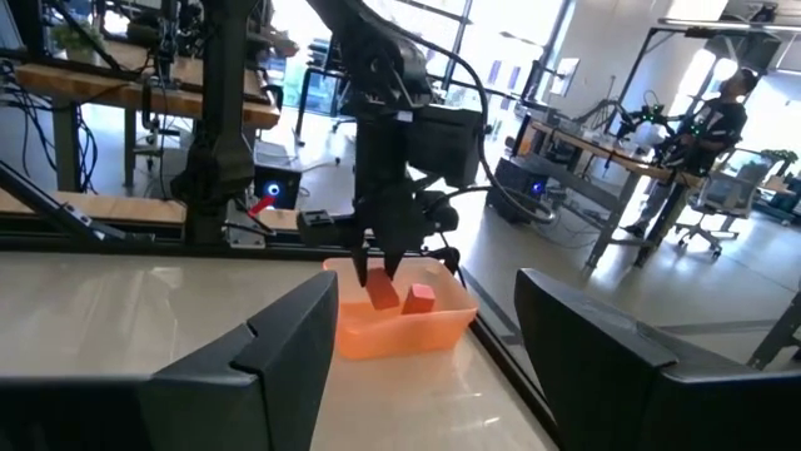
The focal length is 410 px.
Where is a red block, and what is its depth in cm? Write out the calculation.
Location: (384, 300)
Endpoints: (371, 269), (388, 308)
Size in the image = sqrt((388 - 371)**2 + (308 - 269)**2) = 43 px
True size ~ 5.3 cm
Distance = focal length * true size / size in the image = 410 * 5.3 / 43 = 50.5 cm
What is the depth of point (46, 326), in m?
0.41
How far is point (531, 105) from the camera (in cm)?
410.3
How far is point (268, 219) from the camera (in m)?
0.69
